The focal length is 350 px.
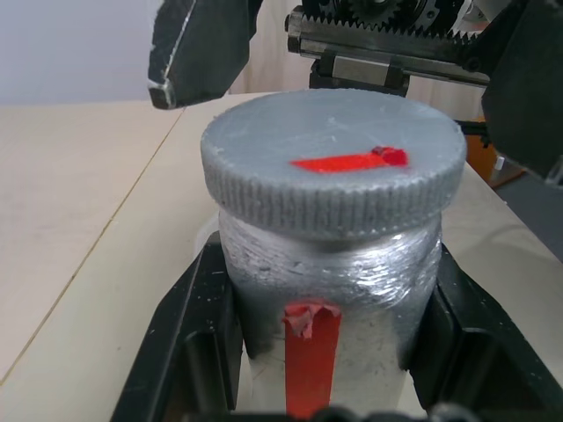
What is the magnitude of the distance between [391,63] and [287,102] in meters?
0.049

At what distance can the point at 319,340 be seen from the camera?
2.42 inches

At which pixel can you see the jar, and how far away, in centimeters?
[326,300], 5.7 centimeters

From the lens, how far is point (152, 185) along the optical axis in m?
0.351

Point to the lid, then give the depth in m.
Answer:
(332, 161), 0.055 m

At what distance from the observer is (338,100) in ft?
0.246

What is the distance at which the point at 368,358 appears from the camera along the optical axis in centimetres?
6.5

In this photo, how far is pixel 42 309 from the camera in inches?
9.09

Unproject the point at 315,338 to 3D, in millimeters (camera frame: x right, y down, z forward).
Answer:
(6, 22, 61)

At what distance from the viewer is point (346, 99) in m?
0.076

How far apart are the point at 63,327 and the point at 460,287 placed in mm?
238

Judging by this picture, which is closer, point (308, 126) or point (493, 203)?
point (308, 126)

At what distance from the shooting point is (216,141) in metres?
0.061

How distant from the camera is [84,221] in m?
0.307

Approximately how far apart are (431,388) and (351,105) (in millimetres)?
59

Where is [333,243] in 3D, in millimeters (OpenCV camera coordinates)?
(8, 5, 53)

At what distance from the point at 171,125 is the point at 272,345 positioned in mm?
462

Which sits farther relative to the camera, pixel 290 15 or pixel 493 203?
pixel 493 203

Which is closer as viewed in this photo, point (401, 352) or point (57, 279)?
point (401, 352)
